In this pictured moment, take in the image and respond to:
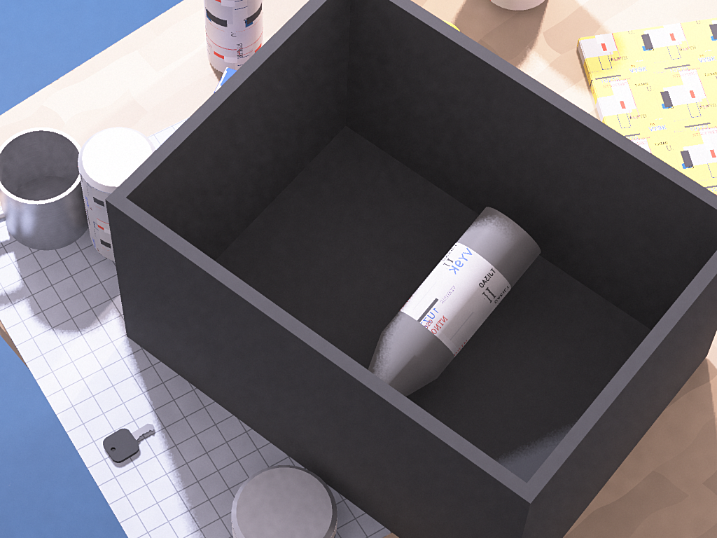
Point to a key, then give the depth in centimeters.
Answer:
[124,443], 163.7 centimeters

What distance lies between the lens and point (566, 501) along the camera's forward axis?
4.969 ft

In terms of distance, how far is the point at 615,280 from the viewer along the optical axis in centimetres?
168.6

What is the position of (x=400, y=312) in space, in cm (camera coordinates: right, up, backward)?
(3.5, -3.6, -163.5)

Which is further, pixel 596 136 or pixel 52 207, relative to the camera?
pixel 52 207

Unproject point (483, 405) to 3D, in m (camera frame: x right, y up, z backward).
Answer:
(0.106, -0.116, -1.664)

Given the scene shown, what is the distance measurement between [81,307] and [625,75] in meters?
0.548

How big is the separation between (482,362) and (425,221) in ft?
0.488

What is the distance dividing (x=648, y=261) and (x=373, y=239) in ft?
0.837

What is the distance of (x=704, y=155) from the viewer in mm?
1790

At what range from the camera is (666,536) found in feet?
5.294

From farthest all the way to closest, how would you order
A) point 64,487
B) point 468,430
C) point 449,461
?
1. point 64,487
2. point 468,430
3. point 449,461

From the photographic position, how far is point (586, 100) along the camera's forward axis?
183.2cm

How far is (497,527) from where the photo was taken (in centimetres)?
145.5

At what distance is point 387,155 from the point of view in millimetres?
1789

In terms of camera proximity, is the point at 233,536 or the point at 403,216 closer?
the point at 233,536

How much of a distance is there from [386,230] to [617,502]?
320 mm

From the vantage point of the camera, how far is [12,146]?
5.600 feet
